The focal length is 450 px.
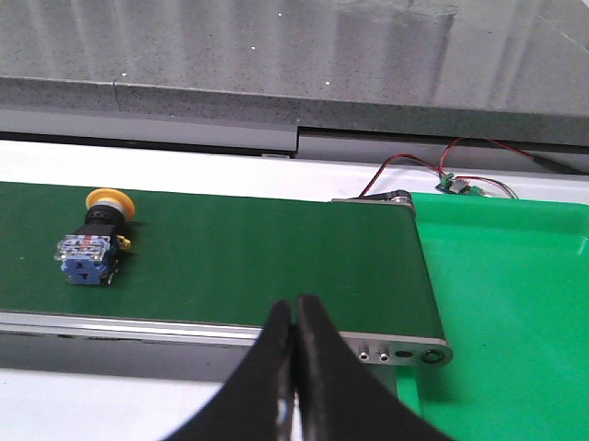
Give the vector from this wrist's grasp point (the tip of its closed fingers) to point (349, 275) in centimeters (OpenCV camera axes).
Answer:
(3.9, 1.8, 23.3)

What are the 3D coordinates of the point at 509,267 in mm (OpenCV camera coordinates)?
(208, 56, 446)

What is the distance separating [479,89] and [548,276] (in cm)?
24.2

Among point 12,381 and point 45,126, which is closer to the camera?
point 12,381

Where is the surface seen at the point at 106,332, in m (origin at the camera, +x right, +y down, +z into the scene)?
(-0.134, 0.085, 0.316)

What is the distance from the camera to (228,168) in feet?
1.832

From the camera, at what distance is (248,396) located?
0.234ft

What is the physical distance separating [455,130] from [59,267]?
1.418 feet

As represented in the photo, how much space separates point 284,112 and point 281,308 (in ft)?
1.464

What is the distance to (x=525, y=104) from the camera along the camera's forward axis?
1.730ft

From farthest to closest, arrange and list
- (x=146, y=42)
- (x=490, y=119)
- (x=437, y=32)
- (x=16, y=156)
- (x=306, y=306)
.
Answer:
1. (x=437, y=32)
2. (x=146, y=42)
3. (x=16, y=156)
4. (x=490, y=119)
5. (x=306, y=306)

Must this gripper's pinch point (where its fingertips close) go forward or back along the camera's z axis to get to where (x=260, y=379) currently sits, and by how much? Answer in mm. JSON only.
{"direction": "back", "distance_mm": 41}

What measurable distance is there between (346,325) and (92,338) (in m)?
0.183

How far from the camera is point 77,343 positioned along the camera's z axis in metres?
0.333

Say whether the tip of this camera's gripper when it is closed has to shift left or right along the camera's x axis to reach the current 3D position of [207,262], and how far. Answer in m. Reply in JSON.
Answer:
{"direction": "left", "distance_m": 0.072}

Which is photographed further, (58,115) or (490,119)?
(58,115)

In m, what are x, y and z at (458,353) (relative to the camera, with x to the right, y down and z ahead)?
(0.131, 0.116, 0.369)

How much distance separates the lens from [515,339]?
37.9cm

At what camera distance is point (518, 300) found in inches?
16.25

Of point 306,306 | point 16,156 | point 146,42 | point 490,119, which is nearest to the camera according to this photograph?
point 306,306

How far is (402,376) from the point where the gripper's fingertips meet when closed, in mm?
237

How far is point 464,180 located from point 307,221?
0.238 metres

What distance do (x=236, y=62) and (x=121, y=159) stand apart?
0.192m

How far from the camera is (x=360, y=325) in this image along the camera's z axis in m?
0.314

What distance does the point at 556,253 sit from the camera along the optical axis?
46.3 cm

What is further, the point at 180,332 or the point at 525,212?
the point at 525,212

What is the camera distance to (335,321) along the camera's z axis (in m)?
0.317
